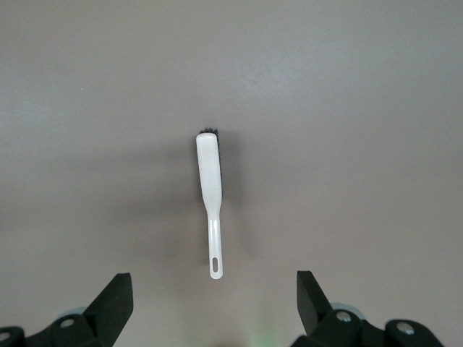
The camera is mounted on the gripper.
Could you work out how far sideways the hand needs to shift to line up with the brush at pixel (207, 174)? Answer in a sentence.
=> Lining my fingers up with the brush takes a sideways move of 34 millimetres left.
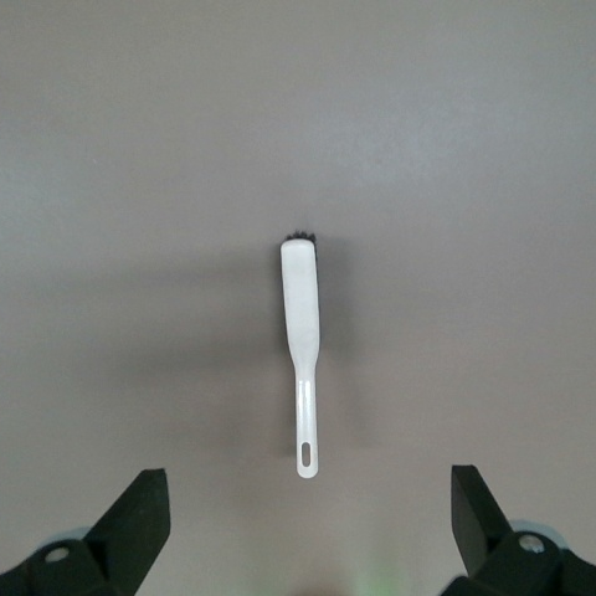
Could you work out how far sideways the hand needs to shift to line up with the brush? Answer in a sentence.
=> Lining my fingers up with the brush takes a sideways move of 35 millimetres left.
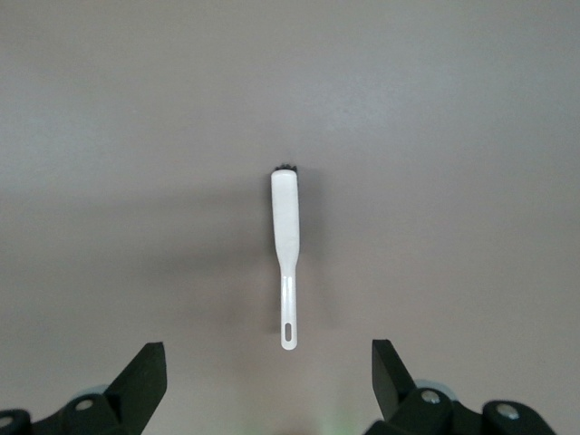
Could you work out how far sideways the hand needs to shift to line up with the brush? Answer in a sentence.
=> Lining my fingers up with the brush takes a sideways move of 6 millimetres right.
